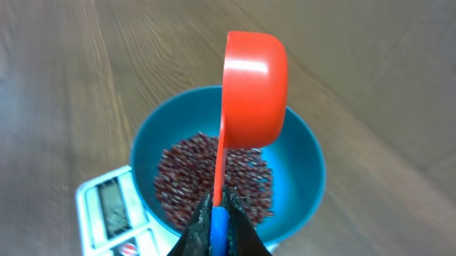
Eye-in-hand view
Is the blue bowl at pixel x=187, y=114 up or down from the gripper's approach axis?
In the gripper frame, pointing straight at the blue bowl at pixel x=187, y=114 requires the gripper to move down.
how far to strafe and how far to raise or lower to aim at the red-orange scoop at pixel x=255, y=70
To point right at the red-orange scoop, I need to shift 13 millimeters to the right and 52 millimeters up.
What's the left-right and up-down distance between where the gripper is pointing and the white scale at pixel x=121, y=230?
Lining the jaws up with the white scale requires a translation of 104 millimeters to the left and 117 millimeters down.
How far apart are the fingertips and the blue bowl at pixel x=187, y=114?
The separation between the fingertips and the blue bowl measures 177 millimeters.
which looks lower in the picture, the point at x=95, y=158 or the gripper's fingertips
In the picture, the gripper's fingertips appear lower than the point at x=95, y=158.
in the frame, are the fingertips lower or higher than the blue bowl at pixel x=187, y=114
In the frame, the fingertips appear lower than the blue bowl at pixel x=187, y=114.
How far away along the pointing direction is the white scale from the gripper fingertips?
The fingertips would draw even with the white scale after a forward move of 92 millimeters.
